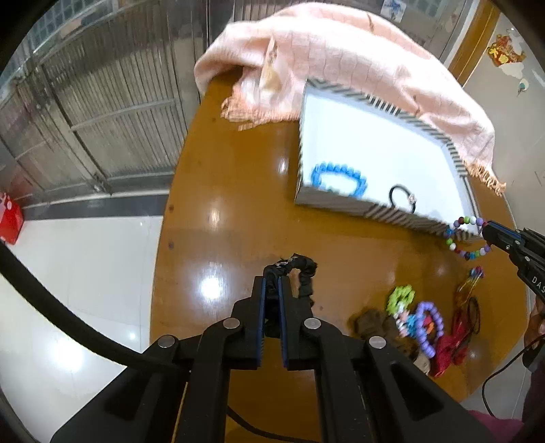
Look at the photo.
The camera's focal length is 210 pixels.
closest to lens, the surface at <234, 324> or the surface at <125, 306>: The surface at <234, 324>
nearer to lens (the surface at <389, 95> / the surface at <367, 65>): The surface at <367, 65>
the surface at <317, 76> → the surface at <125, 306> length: 122.2 centimetres
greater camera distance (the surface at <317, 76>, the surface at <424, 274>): The surface at <317, 76>
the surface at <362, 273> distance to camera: 19.9 centimetres
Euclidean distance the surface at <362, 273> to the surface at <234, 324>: 16.4 centimetres
